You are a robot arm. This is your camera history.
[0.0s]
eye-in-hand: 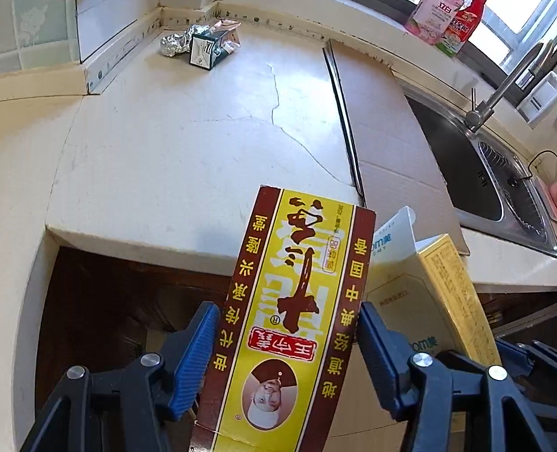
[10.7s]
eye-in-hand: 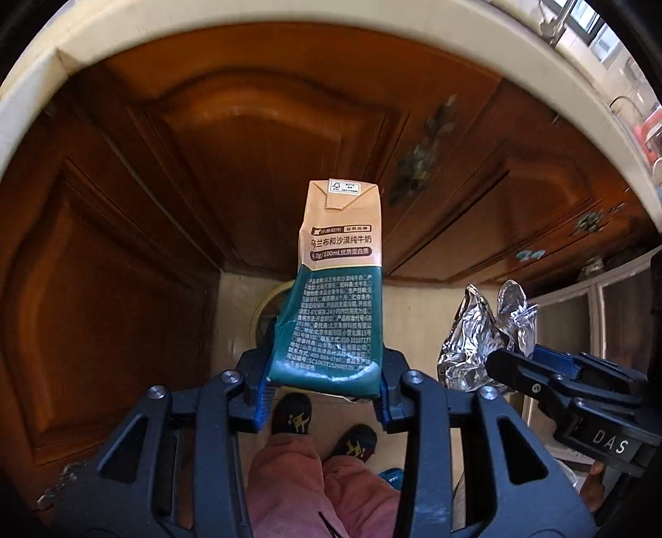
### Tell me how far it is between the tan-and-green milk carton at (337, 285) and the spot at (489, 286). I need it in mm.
920

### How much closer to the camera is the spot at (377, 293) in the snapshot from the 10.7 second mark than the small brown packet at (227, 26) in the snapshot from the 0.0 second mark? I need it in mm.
250

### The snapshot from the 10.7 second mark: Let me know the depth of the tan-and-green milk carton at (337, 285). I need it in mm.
99

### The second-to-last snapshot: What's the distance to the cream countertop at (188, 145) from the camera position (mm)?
256

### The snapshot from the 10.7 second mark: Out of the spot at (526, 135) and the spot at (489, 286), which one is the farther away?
spot at (489, 286)

